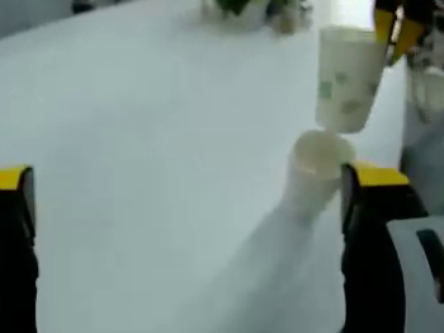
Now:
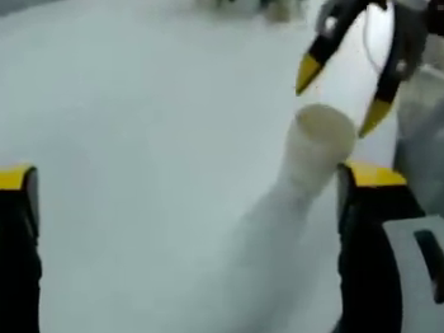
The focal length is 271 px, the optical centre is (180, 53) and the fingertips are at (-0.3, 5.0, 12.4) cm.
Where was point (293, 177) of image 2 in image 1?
[296, 198]
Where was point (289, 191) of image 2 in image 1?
[294, 209]
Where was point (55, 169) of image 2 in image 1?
[65, 182]
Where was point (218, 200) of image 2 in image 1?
[226, 214]
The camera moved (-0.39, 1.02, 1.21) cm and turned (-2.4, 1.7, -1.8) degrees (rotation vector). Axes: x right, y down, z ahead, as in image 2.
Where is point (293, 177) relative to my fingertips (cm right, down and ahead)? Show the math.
Match in image 1: (296, 198)
Lens distortion: too large to triangulate
Depth by eye ≈ 24.4 cm
Right of the camera ≈ 11.8 cm
Down from the camera ≈ 12.9 cm
From the fingertips = (right, down, depth) - fingertips = (11.8, 12.9, 24.4) - (-0.3, 5.0, 12.4) = (12.1, 7.9, 12.0) cm
Between the fingers? no
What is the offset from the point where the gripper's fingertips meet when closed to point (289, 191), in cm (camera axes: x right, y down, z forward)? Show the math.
Match in image 1: (294, 209)
Lens distortion: too large to triangulate
Depth by eye ≈ 28.2 cm
Right of the camera ≈ 13.4 cm
Down from the camera ≈ 16.8 cm
From the fingertips = (right, down, depth) - fingertips = (13.4, 16.8, 28.2) - (-0.3, 5.0, 12.4) = (13.7, 11.8, 15.8) cm
Between the fingers? no
